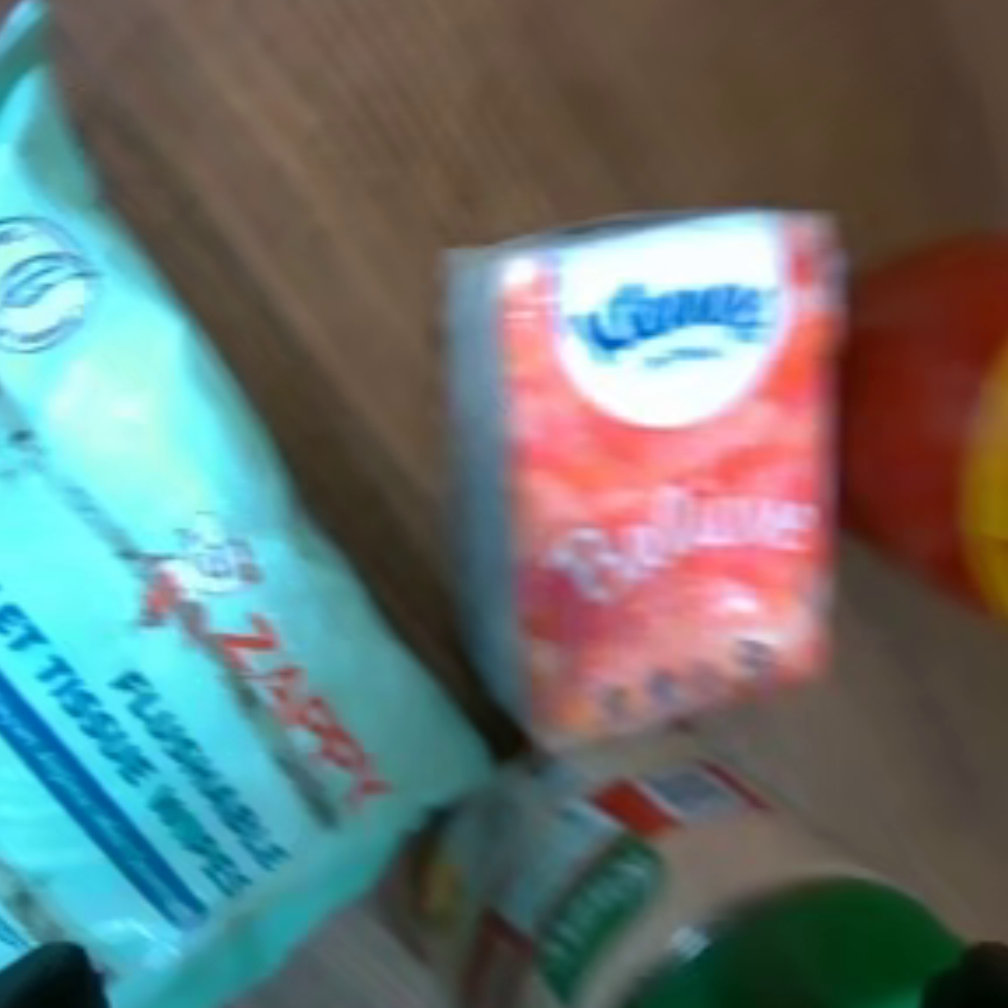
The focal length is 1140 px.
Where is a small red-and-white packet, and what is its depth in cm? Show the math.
Position in the image: (645, 330)
Opposite edges: (640, 222), (664, 722)
Apparent size = sqrt((664 - 640)^2 + (722 - 222)^2) = 501 px
Actual size ≈ 7.4 cm
Depth = focal length * actual size / apparent size = 1140 * 7.4 / 501 = 16.8 cm
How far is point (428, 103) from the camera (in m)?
0.162
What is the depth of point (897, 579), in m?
0.227
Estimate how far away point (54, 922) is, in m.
0.129
